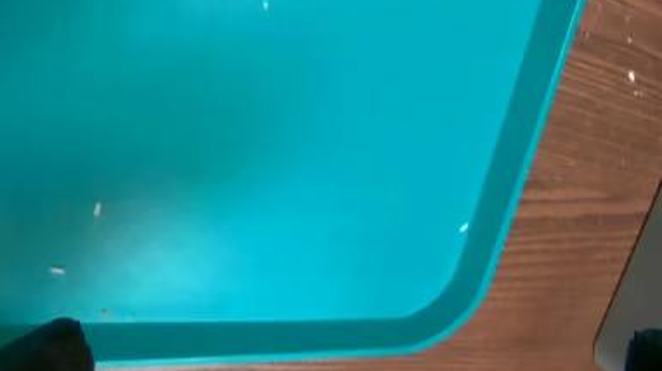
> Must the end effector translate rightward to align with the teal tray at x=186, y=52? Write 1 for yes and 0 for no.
0
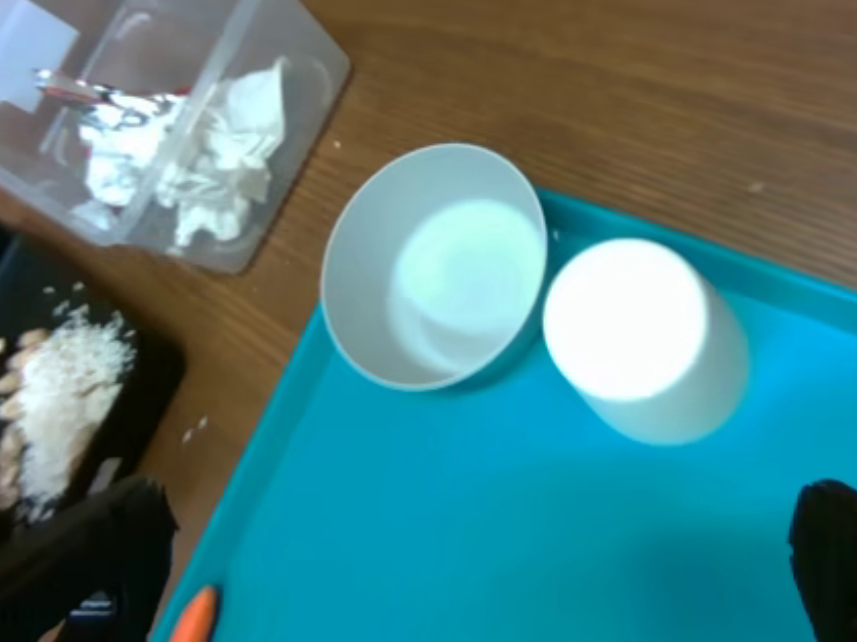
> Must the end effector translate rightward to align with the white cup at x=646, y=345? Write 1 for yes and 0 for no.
1
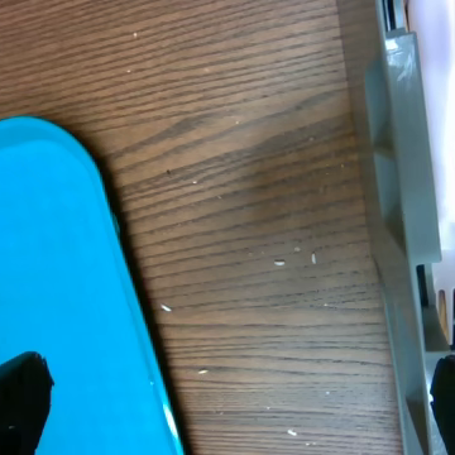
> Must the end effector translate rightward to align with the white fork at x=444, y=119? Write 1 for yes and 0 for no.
1
